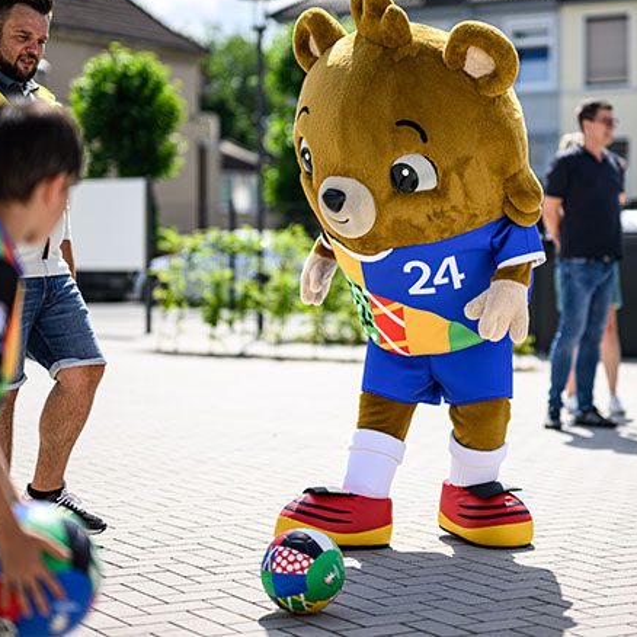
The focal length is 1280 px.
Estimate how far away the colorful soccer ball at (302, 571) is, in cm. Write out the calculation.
Edges: (302, 528), (302, 614)
True span ≈ 30.5 cm
Span in pixels = 614 − 528 = 86 px
Depth = focal length × true span ÷ span in pixels = 1280 × 30.5 ÷ 86 = 454.0 cm
